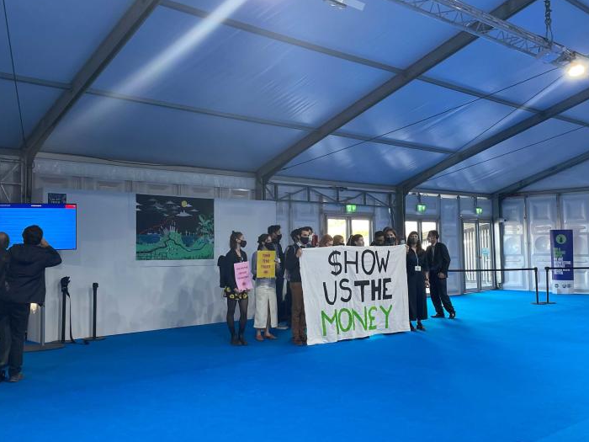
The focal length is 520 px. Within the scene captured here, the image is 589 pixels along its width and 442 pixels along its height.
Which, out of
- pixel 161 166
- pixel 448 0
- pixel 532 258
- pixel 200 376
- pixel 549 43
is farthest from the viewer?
pixel 532 258

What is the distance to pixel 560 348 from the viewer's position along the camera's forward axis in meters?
6.88

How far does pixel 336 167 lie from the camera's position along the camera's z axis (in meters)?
11.8

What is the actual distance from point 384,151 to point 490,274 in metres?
7.28

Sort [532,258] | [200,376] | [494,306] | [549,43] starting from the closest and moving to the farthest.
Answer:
[200,376]
[549,43]
[494,306]
[532,258]

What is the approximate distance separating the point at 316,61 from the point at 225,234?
3585mm

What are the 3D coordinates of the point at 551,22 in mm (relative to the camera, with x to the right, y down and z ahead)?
(3922, -3036, 8182)

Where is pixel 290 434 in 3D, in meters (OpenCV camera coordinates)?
(-0.03, 1.55, 3.79)

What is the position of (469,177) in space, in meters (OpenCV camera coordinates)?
(4.81, -1.20, 14.58)

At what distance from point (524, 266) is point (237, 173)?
10.1 m

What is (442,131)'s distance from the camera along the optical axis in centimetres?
1108

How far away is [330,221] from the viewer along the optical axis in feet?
41.7

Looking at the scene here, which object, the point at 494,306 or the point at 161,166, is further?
the point at 494,306

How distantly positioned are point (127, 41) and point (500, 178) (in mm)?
12096

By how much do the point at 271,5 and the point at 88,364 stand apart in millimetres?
4863

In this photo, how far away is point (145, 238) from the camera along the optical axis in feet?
28.7

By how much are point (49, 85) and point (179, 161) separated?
10.5 feet

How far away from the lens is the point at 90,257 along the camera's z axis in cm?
811

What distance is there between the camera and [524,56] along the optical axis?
8.85 m

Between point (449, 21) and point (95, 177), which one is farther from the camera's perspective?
point (95, 177)

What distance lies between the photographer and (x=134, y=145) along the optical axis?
883 centimetres

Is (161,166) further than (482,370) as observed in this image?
Yes

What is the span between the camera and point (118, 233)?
8438mm
